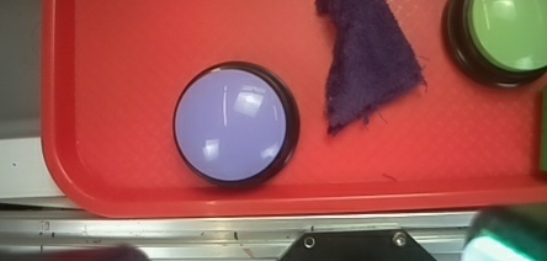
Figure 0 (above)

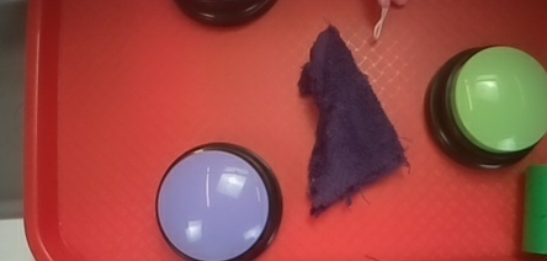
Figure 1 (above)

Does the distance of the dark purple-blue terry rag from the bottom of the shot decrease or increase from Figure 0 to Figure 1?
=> Decrease.
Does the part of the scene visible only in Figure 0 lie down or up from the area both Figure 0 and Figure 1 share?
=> Down.
